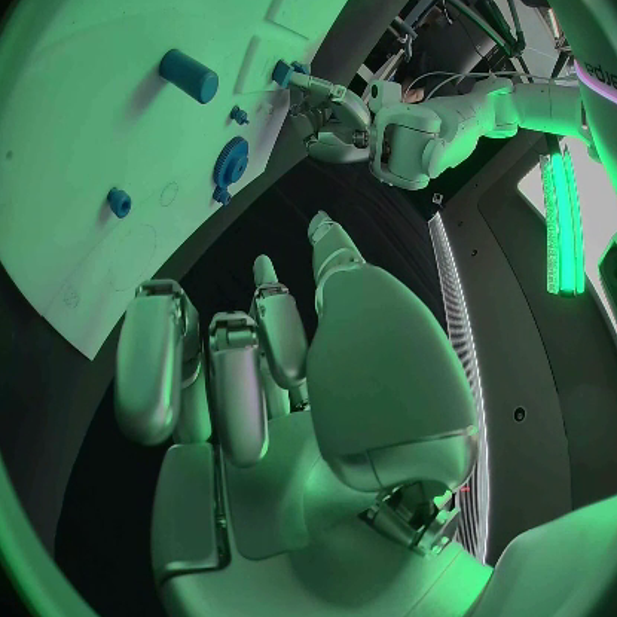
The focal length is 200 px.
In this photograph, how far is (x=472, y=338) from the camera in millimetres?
1286

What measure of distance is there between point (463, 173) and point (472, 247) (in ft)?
4.12

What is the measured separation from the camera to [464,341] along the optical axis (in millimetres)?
1330

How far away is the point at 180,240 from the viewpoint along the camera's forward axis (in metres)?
0.23

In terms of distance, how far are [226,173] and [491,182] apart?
3108 millimetres

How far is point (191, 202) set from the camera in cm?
20.5

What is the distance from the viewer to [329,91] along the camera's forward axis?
0.19 m

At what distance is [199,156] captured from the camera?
16.9 cm

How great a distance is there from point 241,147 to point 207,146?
59 mm

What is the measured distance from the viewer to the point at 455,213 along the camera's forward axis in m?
2.14

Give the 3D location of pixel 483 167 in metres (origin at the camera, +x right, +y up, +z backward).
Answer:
(2.568, 1.640, -1.930)

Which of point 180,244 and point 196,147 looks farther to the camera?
point 180,244

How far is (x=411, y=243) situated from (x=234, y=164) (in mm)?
2059

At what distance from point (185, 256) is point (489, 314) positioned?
1.91 metres

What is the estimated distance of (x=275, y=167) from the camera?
1.495ft

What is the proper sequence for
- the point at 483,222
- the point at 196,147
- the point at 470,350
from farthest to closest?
1. the point at 483,222
2. the point at 470,350
3. the point at 196,147

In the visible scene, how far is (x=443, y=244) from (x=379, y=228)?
1169mm

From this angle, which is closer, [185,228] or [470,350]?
[185,228]

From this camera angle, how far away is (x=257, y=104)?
7.74 inches

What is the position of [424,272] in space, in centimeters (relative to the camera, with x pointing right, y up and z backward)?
(115.5, 27.6, -177.7)

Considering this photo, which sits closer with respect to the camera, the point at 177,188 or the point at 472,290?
the point at 177,188

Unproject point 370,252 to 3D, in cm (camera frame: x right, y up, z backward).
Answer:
(45.9, 33.3, -140.5)

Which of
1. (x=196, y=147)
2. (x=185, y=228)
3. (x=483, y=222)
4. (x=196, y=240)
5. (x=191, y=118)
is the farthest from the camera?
(x=483, y=222)
